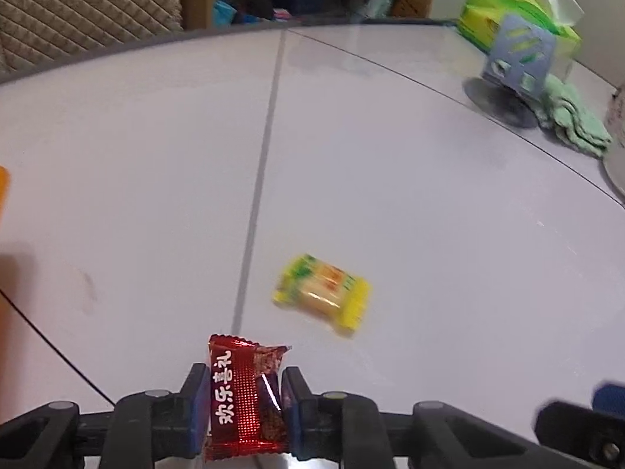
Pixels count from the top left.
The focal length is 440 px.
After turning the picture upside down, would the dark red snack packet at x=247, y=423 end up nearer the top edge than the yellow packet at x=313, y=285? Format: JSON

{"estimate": "yes"}

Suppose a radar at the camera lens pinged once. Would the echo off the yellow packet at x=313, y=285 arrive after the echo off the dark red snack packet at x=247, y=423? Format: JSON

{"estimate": "yes"}

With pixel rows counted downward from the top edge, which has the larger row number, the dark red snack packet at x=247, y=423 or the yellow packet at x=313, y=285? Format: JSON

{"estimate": "the dark red snack packet"}

